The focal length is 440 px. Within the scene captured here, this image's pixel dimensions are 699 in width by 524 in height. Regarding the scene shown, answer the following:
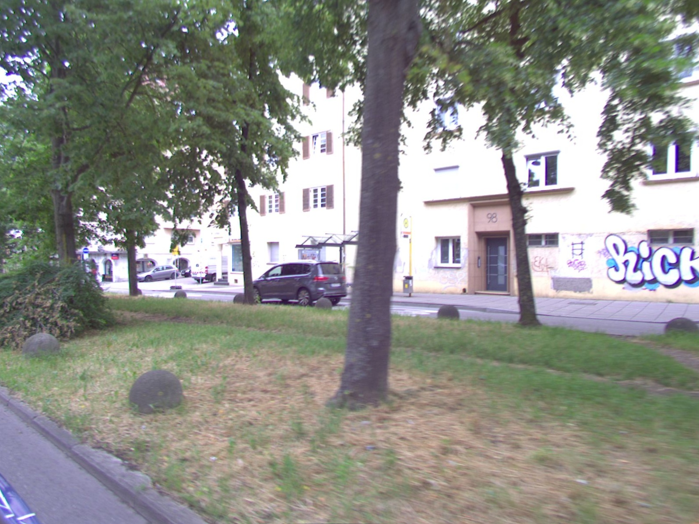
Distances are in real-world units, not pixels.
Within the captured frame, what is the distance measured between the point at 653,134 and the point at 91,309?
1024 centimetres

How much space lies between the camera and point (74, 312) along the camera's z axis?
8.13 meters

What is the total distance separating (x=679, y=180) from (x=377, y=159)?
1495cm

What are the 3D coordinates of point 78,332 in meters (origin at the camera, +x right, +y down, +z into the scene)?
(-5.15, 1.30, 8.15)

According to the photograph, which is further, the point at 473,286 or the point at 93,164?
the point at 473,286

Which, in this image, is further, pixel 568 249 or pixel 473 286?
pixel 473 286

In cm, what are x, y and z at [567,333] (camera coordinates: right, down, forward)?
(319, 102, 652)

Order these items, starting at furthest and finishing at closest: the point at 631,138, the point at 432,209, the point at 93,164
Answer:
the point at 432,209
the point at 93,164
the point at 631,138

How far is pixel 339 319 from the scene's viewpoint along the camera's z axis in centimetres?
891

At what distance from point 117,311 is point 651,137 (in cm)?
1188

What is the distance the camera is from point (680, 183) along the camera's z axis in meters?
14.4

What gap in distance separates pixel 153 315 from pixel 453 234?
42.6 ft

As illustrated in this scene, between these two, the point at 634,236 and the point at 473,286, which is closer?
the point at 634,236

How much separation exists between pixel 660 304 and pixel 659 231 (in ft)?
8.39

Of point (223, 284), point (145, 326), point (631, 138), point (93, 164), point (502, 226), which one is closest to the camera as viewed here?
point (631, 138)

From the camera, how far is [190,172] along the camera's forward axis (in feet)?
33.9

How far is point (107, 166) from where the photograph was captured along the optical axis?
936 cm

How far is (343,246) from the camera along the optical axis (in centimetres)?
2137

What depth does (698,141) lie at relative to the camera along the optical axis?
20.0ft

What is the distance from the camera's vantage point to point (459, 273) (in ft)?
63.3

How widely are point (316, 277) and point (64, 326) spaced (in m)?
8.41

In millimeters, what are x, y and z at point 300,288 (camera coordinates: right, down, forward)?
(-1788, 944, 15695)

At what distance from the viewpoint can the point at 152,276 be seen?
41.1 meters
